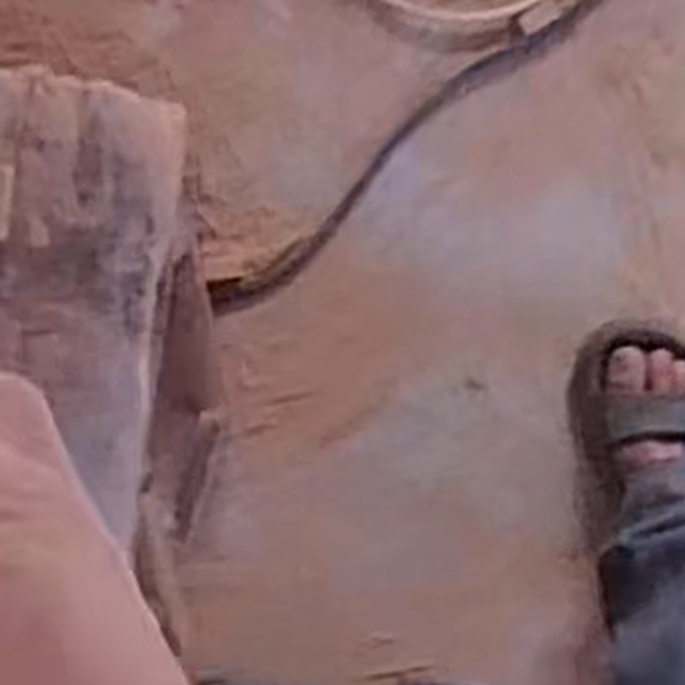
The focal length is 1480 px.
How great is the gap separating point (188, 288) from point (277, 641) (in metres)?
0.28

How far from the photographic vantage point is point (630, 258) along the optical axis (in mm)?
1151

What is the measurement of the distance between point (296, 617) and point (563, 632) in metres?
0.20

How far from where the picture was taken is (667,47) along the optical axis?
114.3 cm

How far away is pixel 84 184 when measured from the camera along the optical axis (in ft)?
1.39

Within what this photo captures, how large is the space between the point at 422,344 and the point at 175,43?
0.29m

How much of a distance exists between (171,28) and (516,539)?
466mm

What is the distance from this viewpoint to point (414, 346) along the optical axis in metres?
1.14

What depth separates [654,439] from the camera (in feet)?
3.71

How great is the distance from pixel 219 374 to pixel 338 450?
110 millimetres

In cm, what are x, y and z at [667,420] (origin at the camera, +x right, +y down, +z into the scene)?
(24.4, 5.9, 113.8)

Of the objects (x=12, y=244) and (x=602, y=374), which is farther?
(x=602, y=374)

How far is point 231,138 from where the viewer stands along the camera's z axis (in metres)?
1.12

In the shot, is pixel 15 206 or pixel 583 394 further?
pixel 583 394

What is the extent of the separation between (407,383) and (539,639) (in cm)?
22.1

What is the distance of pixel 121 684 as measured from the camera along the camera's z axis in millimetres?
298

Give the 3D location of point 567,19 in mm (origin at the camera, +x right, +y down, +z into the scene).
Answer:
(165, -239, 1125)

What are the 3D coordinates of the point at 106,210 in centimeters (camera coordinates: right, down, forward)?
(-6.8, -3.8, 42.6)

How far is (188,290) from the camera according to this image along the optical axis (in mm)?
1077

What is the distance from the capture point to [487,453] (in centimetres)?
115.1

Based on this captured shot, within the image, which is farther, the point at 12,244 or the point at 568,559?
the point at 568,559
